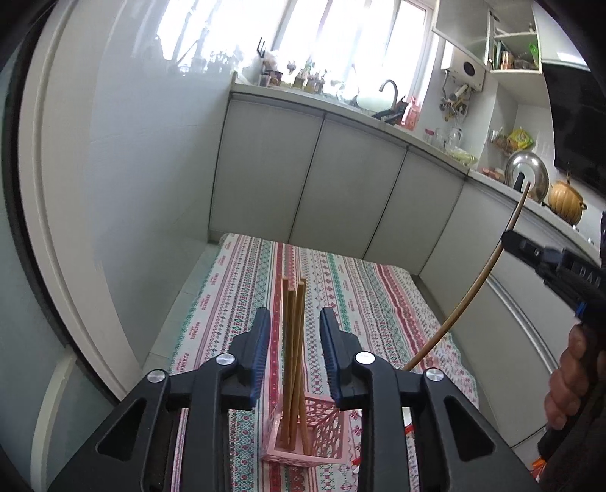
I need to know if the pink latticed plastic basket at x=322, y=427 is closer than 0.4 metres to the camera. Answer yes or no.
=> Yes
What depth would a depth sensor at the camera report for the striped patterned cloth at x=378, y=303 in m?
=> 0.557 metres
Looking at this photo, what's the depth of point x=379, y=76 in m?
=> 1.214 metres
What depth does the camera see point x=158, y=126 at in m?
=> 0.389 metres
